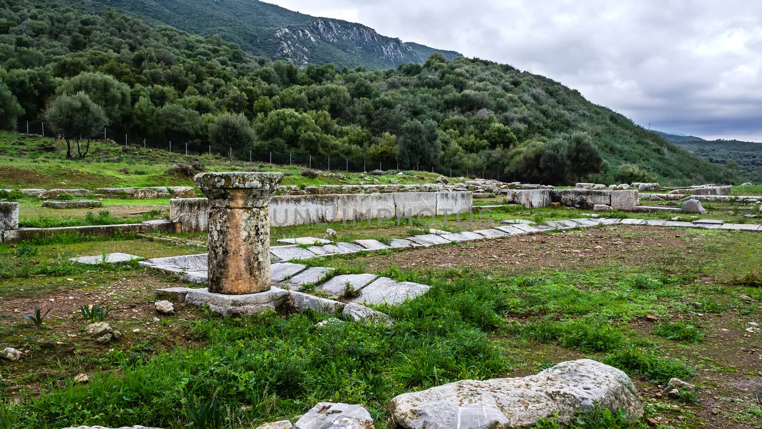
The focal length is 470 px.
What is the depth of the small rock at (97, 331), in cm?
402.3
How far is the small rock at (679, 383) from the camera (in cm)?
323.6
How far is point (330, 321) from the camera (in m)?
4.30
